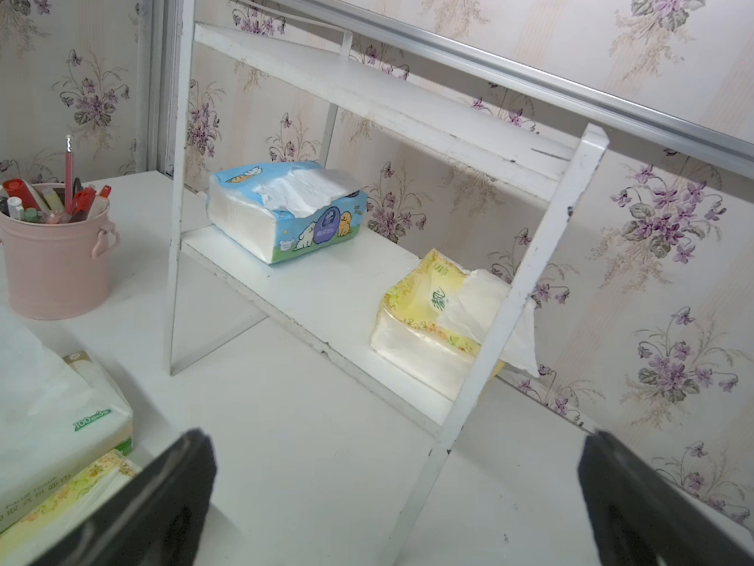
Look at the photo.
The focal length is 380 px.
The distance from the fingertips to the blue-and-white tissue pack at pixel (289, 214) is 27 cm.
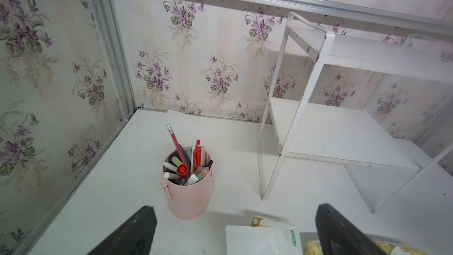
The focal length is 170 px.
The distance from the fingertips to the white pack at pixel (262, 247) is 26 cm.
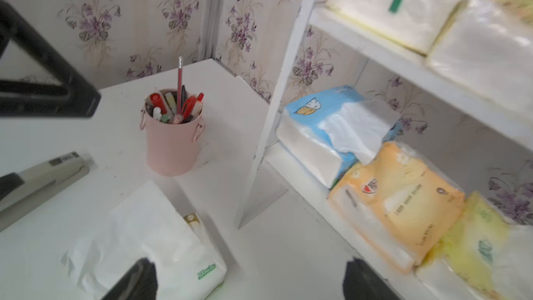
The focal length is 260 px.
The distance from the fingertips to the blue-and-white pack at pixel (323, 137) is 23 cm.
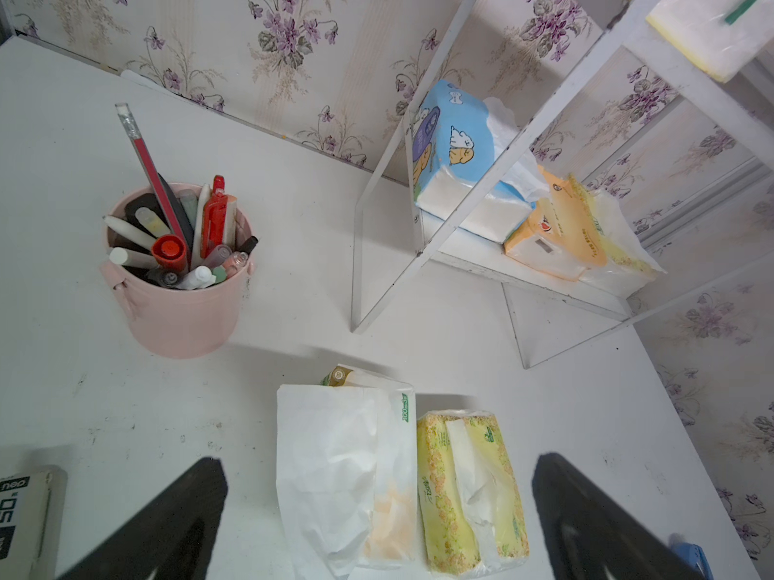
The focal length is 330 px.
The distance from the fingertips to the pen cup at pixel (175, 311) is 20 cm.
